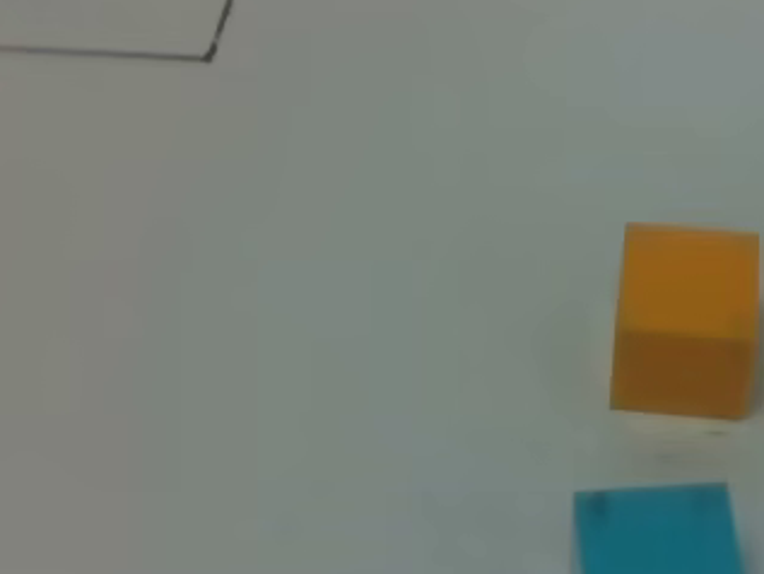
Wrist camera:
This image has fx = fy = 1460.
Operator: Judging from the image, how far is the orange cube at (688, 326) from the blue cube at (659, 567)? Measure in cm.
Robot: 7.5
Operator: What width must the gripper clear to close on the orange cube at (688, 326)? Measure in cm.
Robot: 3.9
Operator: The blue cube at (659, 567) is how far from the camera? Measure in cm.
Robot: 36.0
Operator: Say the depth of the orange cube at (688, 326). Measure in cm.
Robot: 40.3
